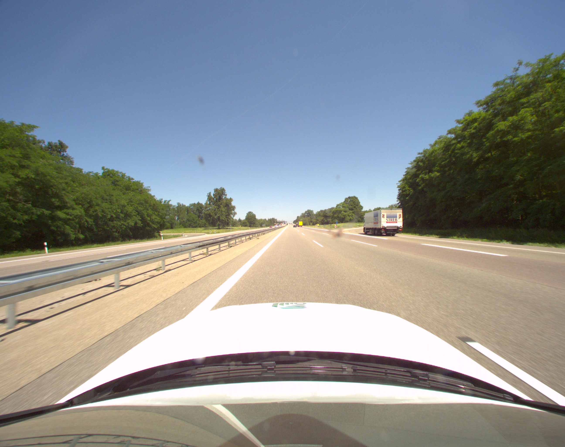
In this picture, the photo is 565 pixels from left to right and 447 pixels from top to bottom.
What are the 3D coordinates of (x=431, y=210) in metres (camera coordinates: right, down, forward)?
(22.59, -1.83, 32.83)

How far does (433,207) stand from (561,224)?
14.3 m

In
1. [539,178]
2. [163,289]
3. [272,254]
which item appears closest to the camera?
[163,289]

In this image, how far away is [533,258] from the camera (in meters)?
9.07

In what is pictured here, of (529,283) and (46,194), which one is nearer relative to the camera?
(529,283)

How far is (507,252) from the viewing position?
429 inches

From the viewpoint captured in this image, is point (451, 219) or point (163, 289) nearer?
point (163, 289)

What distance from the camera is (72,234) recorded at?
88.4ft

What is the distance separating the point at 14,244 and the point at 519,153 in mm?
54673

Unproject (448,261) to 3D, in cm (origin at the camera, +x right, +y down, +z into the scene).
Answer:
(644, 154, 838)

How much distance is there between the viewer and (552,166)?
48.2ft

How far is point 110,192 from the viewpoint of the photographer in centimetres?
3355

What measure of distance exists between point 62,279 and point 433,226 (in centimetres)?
4425

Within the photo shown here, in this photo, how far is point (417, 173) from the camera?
4043 centimetres

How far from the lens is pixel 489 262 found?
8.11 meters

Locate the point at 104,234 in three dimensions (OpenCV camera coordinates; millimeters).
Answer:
(-29940, 2043, 34749)

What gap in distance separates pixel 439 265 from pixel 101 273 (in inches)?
400

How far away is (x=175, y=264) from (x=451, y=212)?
34031mm

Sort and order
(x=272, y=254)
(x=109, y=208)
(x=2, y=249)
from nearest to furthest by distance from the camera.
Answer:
1. (x=272, y=254)
2. (x=2, y=249)
3. (x=109, y=208)

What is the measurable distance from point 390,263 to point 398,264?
1.00 ft

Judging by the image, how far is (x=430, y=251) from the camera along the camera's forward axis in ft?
38.6

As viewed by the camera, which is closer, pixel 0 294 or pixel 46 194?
pixel 0 294

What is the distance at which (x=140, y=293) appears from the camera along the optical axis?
16.1 feet
